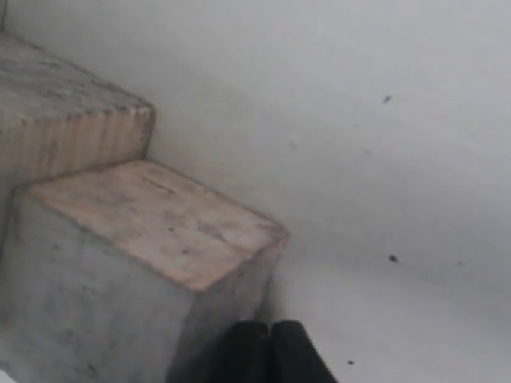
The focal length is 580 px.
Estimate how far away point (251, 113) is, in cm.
12.3
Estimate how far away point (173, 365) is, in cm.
9.7
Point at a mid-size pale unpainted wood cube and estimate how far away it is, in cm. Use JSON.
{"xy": [132, 266], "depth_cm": 9.5}
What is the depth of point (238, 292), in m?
0.110
